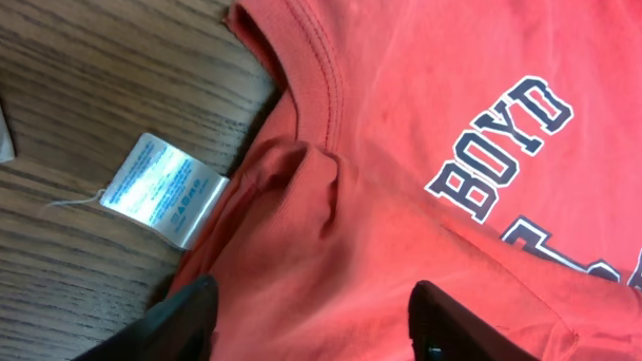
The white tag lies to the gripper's left.
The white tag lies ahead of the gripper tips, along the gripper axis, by 4.8cm.
